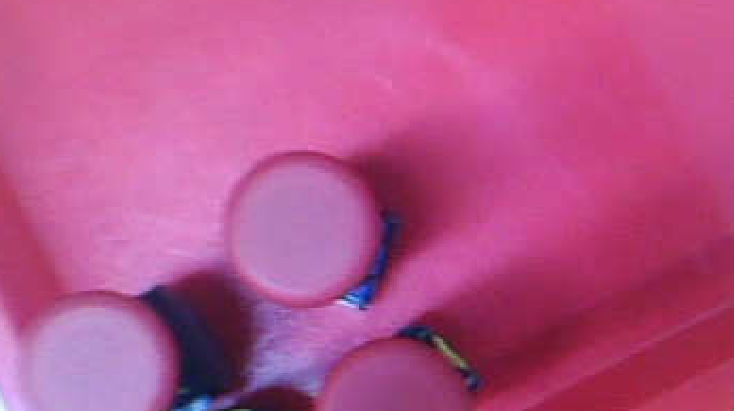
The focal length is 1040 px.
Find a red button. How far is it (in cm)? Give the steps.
Pixel: (304, 226)
Endpoints: (226, 228), (380, 228)
Span in the image = 380 - 226 = 154 px
Actual span ≈ 3.6 cm
Depth = focal length * actual span / span in the image = 1040 * 3.6 / 154 = 24.3 cm
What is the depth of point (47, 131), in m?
0.32
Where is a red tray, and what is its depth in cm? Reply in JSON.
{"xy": [690, 68], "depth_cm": 31.8}
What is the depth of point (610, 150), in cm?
31.8
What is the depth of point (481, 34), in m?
0.32
